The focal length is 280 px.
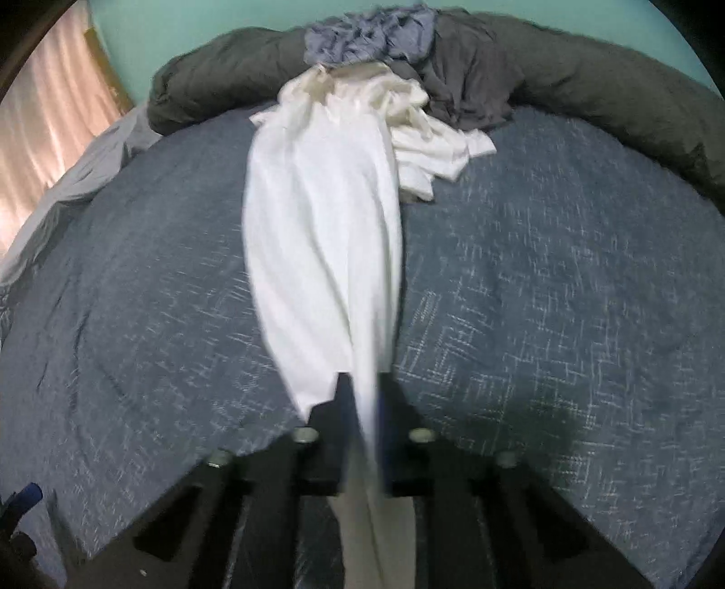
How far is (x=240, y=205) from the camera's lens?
0.247 metres

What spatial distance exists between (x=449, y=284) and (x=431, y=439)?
10.6 centimetres

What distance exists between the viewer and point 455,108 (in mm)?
290

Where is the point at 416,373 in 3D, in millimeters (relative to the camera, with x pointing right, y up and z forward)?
(27, -30, 134)

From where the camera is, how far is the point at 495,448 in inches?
4.21

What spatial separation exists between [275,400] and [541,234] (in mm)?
216

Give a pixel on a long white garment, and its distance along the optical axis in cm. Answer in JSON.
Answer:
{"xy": [326, 253], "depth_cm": 15.8}

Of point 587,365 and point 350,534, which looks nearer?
point 350,534

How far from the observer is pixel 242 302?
175 millimetres

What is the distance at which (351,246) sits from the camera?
0.153 metres

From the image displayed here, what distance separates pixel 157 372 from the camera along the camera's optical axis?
154mm

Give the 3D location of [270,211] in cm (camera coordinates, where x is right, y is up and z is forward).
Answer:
(-6.2, 6.8, 17.3)

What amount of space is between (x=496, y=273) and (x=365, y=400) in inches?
4.49

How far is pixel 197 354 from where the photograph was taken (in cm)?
15.8

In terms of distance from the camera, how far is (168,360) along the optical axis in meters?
0.158

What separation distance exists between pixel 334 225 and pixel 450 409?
4.86 inches

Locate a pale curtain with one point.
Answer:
[49,118]

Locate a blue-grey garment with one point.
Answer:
(367, 33)

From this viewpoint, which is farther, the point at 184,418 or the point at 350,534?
the point at 184,418

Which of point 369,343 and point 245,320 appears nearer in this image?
point 369,343
